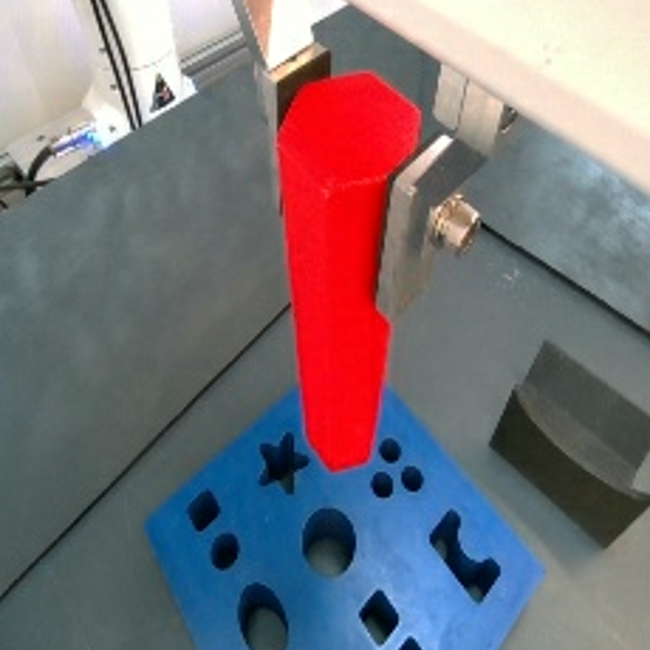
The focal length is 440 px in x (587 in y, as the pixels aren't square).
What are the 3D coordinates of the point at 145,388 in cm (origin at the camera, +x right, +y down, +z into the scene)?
(-18.0, 4.8, 43.9)

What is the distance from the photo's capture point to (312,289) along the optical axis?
14.9 centimetres

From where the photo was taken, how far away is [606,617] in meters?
0.374

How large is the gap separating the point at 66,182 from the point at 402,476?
1.199ft

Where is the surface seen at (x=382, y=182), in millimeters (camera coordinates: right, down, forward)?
(15, -29, 118)

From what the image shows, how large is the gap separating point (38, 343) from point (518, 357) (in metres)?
0.495

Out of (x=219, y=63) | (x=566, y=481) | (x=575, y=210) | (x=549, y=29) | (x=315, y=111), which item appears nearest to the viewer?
(x=549, y=29)

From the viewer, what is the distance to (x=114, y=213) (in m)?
0.425

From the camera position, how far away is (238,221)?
500mm

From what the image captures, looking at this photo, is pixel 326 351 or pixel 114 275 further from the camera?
pixel 114 275

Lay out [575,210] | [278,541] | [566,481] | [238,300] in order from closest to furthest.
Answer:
[278,541]
[566,481]
[238,300]
[575,210]

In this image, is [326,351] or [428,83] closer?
[326,351]

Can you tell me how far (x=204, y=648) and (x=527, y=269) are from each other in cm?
50.0

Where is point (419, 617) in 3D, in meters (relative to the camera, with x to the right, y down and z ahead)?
(0.070, 0.162, 0.326)

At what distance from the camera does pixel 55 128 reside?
28.26 inches

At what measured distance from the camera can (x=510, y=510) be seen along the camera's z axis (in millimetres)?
421

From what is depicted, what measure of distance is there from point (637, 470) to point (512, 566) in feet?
0.612

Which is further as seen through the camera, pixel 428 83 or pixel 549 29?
pixel 428 83

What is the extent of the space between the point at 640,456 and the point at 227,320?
433 mm

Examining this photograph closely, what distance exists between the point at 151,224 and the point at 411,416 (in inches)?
11.57

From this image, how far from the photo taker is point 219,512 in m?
0.399

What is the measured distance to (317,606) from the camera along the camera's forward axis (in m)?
0.328

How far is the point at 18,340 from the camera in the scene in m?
0.376
